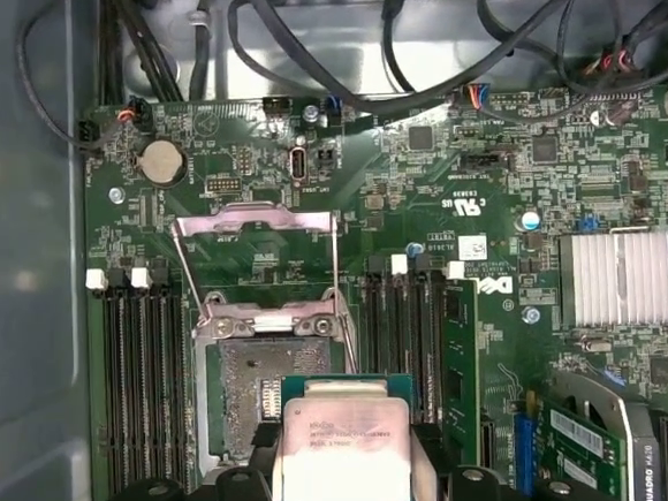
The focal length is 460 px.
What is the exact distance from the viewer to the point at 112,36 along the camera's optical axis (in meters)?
0.234

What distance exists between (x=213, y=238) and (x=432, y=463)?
0.463ft

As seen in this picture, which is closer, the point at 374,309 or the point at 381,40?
the point at 374,309

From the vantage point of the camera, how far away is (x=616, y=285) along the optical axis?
0.205 meters

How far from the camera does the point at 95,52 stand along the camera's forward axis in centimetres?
23.2

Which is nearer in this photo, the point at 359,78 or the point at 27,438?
the point at 27,438

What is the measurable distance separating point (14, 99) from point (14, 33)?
0.026 m

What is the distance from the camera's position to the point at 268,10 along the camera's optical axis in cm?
15.8

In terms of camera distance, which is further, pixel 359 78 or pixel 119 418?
pixel 359 78

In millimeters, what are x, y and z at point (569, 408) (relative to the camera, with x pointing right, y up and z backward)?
(91, -61, -177)

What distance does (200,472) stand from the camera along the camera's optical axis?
21.0 centimetres

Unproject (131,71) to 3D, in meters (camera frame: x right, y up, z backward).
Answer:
(-0.105, 0.092, -0.234)

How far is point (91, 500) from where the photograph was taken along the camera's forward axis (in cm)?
21.1

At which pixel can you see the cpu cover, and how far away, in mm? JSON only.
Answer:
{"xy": [256, 217], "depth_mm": 214}

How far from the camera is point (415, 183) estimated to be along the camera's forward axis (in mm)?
218

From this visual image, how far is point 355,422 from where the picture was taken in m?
0.150

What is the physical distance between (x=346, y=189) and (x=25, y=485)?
181mm

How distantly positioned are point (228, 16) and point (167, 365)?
176 mm
